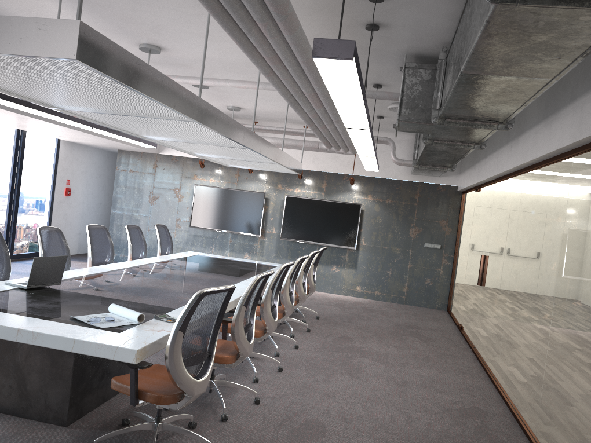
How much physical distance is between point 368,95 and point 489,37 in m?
3.57

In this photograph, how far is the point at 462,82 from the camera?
11.3 ft

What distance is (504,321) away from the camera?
18.8 feet

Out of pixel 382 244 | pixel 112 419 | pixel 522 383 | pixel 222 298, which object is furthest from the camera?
pixel 382 244

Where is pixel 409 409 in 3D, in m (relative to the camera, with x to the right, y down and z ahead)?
(1.05, 1.72, 4.70)

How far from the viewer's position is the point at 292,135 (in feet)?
36.0

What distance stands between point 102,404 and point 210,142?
2911mm

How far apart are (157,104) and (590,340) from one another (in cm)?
336

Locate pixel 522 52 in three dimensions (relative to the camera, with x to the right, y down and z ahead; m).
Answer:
(1.21, -0.90, 2.75)

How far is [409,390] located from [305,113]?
130 inches

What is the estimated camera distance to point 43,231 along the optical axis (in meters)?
5.59

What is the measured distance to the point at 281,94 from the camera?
5.08 m

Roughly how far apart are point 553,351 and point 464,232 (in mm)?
5668

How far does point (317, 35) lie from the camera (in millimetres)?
4867

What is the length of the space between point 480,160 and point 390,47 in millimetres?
3735

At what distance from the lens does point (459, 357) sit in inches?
269

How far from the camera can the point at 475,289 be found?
7.69m

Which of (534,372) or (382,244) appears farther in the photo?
(382,244)

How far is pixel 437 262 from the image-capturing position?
34.3ft

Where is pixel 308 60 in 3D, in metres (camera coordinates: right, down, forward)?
(0.10, -1.21, 3.85)

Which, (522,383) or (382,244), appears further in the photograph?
(382,244)

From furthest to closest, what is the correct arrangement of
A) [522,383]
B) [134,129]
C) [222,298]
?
[134,129] → [522,383] → [222,298]
